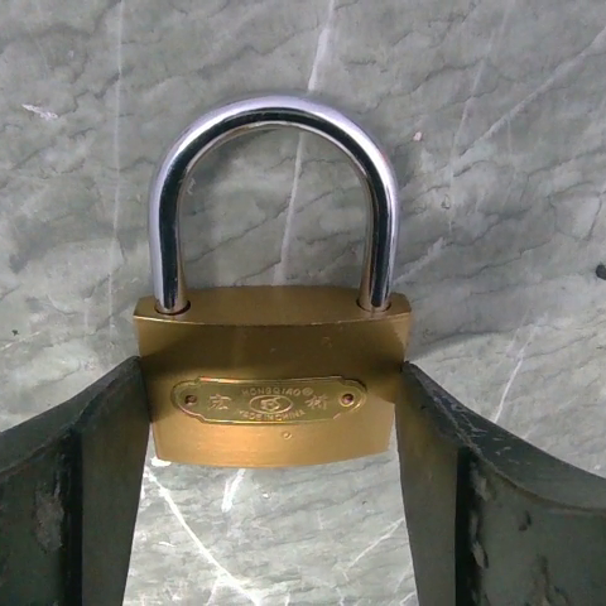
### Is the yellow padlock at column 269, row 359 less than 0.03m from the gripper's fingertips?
Yes.

